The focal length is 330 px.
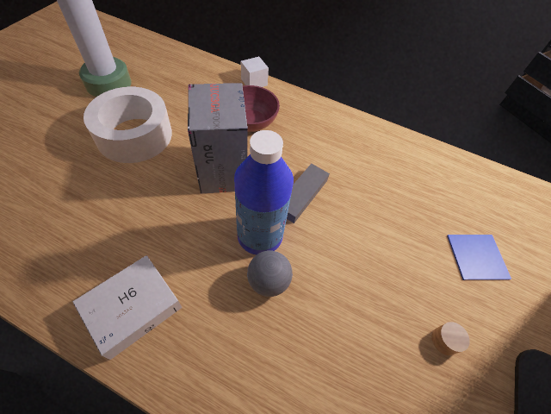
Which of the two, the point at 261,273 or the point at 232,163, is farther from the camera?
the point at 232,163

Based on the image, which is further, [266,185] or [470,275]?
[470,275]

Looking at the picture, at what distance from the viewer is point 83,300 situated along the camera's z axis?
35.5 cm

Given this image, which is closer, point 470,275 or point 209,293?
point 209,293

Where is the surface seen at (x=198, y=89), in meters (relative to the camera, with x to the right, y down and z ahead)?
(-0.095, -0.145, 0.409)

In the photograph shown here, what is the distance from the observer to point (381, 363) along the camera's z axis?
14.47 inches

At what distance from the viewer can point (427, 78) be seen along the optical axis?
7.185 feet

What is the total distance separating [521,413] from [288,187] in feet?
1.097

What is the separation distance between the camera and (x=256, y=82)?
23.52 inches

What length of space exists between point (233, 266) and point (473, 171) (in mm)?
414

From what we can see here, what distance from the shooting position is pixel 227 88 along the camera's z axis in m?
0.414

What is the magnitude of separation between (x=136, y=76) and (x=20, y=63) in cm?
21.1

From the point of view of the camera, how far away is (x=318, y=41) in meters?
2.333

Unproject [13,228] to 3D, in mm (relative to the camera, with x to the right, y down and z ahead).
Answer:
(-336, 27, 424)

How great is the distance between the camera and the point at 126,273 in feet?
1.227

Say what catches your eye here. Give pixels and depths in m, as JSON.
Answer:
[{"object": "cylinder", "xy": [450, 338], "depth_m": 0.365}, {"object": "block", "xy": [254, 72], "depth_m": 0.578}, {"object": "box", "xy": [217, 134], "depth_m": 0.381}]

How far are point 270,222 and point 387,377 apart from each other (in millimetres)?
211

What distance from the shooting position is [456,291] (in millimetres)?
420
